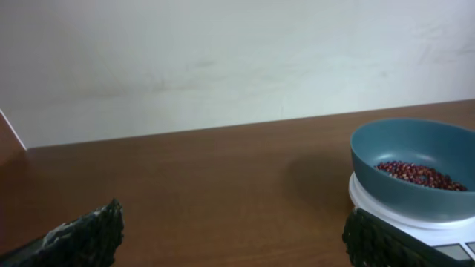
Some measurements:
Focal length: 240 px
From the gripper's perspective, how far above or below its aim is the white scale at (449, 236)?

6.1 in down

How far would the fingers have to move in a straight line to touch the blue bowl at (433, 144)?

15.2 in

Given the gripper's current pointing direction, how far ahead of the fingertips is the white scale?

4.9 in

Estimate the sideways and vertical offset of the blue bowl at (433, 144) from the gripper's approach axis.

11.3 in right and 3.8 in down

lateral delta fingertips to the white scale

9.6 in right

